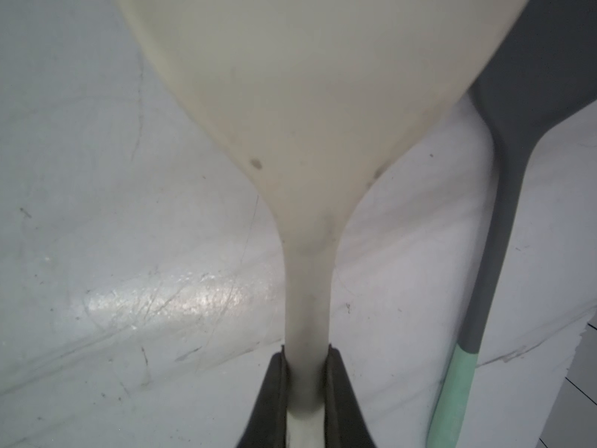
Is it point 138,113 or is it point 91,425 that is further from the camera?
point 91,425

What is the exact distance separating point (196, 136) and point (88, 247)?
7.2 centimetres

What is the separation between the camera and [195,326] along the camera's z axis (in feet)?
0.453

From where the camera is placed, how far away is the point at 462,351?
15.2 cm

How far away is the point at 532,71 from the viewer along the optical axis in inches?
3.89

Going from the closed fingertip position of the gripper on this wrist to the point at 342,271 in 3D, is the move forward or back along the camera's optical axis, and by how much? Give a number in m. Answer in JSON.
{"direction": "forward", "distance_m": 0.041}

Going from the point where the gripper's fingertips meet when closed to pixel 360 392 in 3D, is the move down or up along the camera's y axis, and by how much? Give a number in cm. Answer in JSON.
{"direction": "down", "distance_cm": 5.3}

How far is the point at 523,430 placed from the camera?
0.197 metres

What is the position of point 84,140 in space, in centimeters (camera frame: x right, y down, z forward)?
(-9.0, -3.3, 10.7)

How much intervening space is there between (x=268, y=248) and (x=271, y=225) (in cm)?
1.2

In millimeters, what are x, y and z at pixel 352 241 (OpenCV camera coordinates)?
(28, 9, 132)

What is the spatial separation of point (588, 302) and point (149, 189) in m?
0.272

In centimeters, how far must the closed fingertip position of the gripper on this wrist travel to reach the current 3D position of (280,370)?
1.7

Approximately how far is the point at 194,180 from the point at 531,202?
17.6 cm

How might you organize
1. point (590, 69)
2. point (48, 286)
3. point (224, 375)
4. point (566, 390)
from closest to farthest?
1. point (590, 69)
2. point (48, 286)
3. point (224, 375)
4. point (566, 390)

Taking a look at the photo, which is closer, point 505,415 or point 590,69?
point 590,69

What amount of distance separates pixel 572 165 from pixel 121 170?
0.222m

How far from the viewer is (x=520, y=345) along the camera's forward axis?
16.5 cm

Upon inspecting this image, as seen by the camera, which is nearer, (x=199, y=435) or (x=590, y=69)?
(x=590, y=69)

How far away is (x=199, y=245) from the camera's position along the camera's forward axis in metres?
0.125

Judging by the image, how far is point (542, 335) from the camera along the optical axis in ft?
0.543

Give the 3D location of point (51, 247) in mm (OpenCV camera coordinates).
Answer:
(-115, 10, 118)

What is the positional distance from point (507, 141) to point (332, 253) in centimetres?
10.3

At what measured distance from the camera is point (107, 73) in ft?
0.331

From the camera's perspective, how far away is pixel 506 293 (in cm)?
15.1

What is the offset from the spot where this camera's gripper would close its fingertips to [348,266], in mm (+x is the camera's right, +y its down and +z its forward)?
(24, -29, 40)

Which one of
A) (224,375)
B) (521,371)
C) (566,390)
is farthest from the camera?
(566,390)
